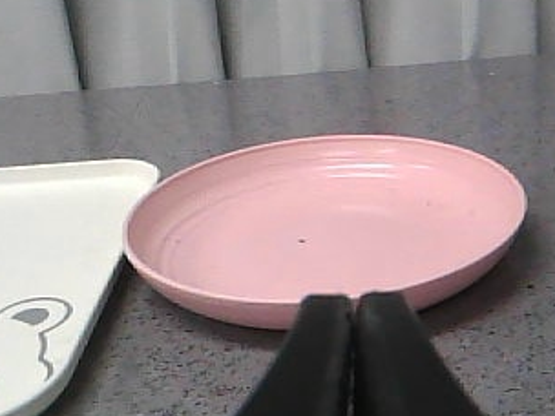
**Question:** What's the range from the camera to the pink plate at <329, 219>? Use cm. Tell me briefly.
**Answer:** The pink plate at <329, 219> has a depth from the camera of 48.8 centimetres.

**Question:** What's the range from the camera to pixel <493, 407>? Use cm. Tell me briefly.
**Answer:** Pixel <493, 407> has a depth from the camera of 33.6 centimetres.

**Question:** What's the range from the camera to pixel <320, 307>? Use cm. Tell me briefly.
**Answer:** Pixel <320, 307> has a depth from the camera of 11.2 centimetres.

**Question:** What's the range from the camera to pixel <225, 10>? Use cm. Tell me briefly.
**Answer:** Pixel <225, 10> has a depth from the camera of 80.8 centimetres.

